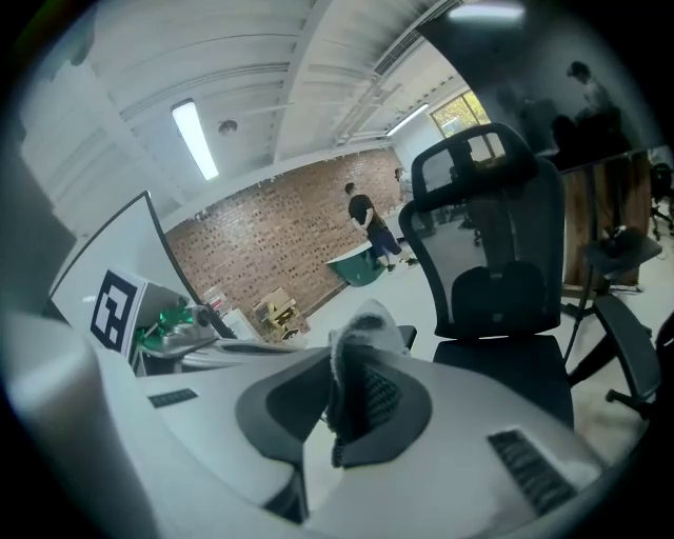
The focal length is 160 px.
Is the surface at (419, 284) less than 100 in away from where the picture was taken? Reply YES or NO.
YES.

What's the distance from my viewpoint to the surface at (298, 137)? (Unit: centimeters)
~226.3 cm.

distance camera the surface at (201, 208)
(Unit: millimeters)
~2020 mm.

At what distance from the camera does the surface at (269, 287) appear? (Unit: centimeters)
~247.9 cm.

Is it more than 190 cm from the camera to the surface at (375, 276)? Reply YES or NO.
YES.

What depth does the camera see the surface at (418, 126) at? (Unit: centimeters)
~284.8 cm.

